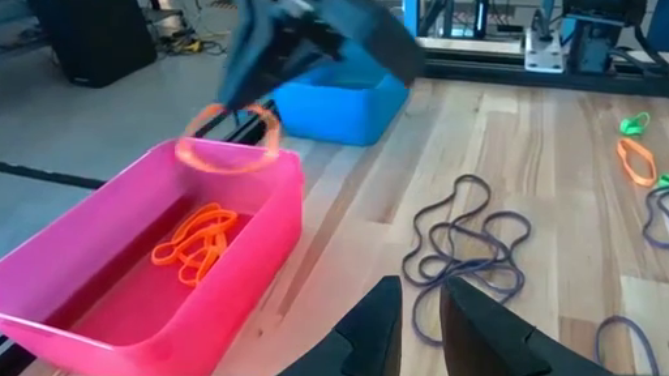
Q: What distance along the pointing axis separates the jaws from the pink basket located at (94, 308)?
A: 15.7 centimeters from the fingertips.
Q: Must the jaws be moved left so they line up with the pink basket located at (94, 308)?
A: yes
